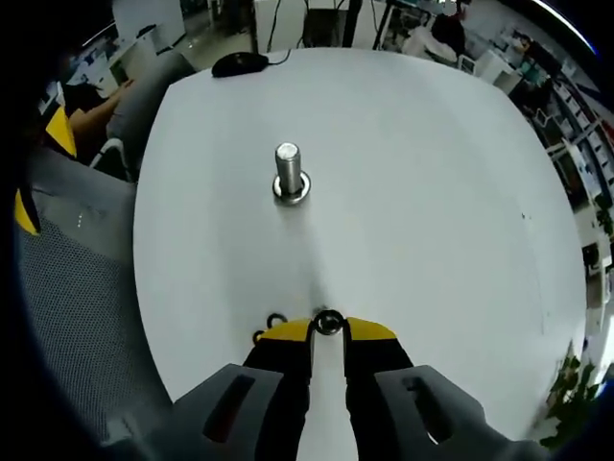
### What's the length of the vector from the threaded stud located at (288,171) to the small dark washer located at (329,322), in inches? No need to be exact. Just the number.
4

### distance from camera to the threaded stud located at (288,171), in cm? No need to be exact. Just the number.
15

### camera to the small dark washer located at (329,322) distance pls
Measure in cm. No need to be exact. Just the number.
12

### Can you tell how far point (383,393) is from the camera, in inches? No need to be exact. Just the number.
2

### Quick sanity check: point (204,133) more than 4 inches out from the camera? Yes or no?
Yes.

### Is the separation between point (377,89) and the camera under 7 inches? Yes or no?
No.

